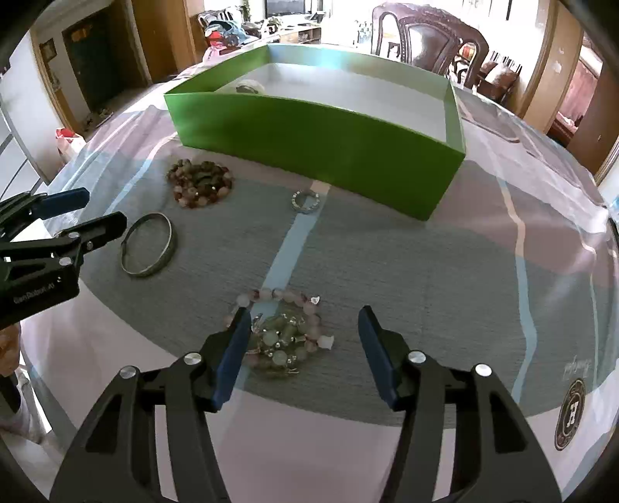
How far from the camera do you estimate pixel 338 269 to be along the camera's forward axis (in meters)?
0.159

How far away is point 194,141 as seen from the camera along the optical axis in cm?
21.9

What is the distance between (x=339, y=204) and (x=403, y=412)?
158 mm

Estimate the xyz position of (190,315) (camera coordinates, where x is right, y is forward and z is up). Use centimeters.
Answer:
(-7.7, 14.2, -4.3)

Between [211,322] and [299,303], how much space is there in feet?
0.193

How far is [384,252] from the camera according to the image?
16.5cm

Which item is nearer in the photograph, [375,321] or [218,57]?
[375,321]

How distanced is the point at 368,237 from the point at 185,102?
0.209 meters

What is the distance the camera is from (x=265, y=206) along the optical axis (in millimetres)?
186

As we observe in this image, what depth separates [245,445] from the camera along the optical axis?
0.335ft

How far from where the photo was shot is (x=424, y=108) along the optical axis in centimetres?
25.2

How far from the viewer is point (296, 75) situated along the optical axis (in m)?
0.295

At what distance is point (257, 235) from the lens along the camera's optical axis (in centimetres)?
17.3

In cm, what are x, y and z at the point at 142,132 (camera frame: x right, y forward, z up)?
(-24.8, 26.4, 18.0)

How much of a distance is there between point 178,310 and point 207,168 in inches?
5.05

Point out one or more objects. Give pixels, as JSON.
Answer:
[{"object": "bangle", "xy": [149, 244]}]

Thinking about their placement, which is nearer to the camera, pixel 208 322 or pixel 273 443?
pixel 273 443
